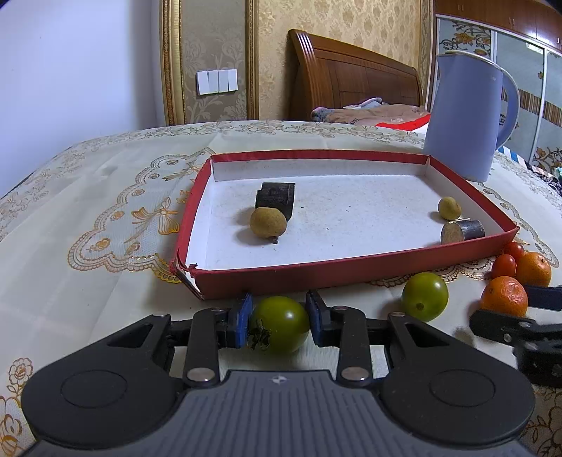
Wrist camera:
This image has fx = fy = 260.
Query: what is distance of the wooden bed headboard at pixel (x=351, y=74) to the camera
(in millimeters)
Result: 1301 mm
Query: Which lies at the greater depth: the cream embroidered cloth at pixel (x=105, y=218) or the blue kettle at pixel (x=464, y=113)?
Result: the blue kettle
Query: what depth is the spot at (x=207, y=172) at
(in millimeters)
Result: 281 mm
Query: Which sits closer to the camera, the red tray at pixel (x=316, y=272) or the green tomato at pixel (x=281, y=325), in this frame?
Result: the green tomato
